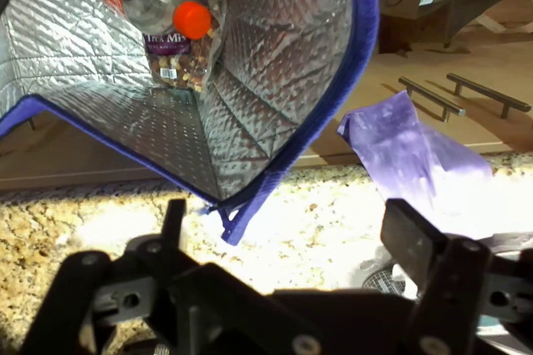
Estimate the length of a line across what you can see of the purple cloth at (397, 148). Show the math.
Real size ≈ 17.2 cm
Edges: (353, 110), (478, 216)
Size in pixels = sqrt((478 - 353)^2 + (216 - 110)^2) = 164 px
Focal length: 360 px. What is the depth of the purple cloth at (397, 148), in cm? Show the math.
Distance = focal length * real size / size in pixels = 360 * 17.2 / 164 = 37.8 cm
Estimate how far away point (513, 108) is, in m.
0.453
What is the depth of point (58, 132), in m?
0.495
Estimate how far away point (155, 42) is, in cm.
47.0
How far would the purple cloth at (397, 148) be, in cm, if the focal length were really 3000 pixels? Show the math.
Distance = focal length * real size / size in pixels = 3000 * 17.2 / 164 = 314.6 cm
